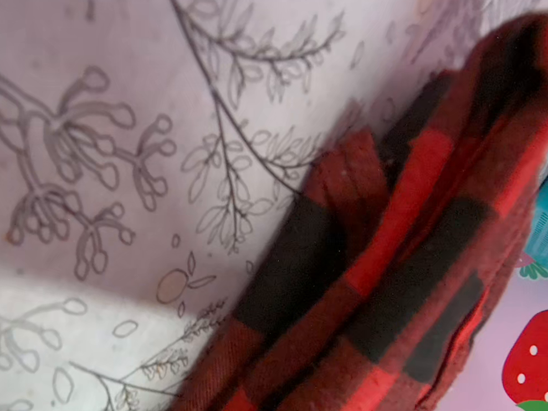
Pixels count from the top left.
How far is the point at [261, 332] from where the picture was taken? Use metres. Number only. 0.104
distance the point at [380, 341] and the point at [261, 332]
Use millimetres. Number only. 31
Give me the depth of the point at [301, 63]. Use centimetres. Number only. 8.1
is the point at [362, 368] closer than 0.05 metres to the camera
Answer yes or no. no
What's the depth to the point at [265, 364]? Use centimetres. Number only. 9.9
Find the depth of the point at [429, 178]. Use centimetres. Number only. 10.0
